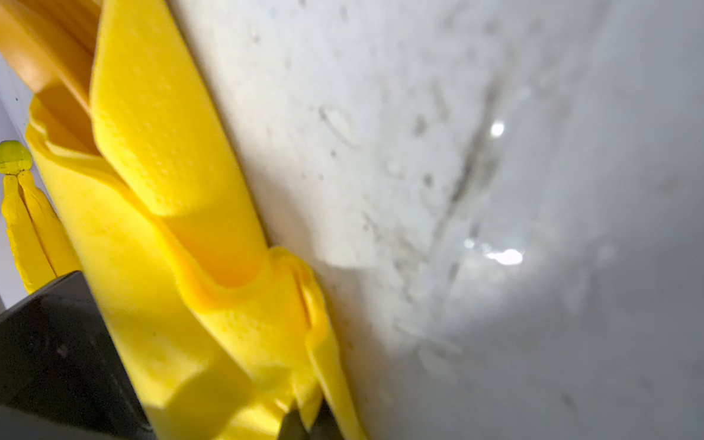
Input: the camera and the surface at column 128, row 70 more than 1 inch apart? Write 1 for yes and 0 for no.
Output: 1
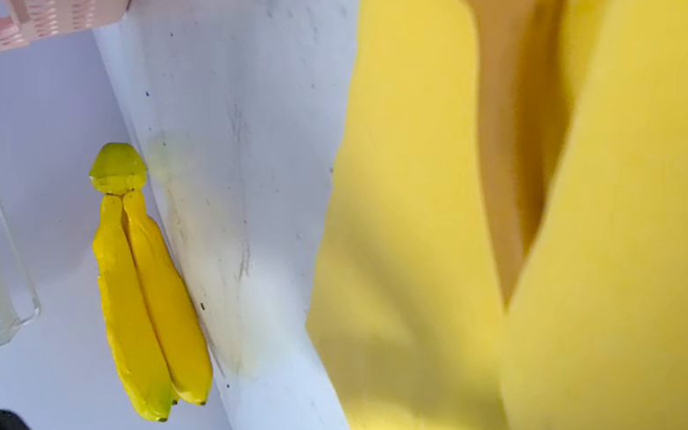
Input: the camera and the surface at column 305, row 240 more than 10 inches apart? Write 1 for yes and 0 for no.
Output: 0
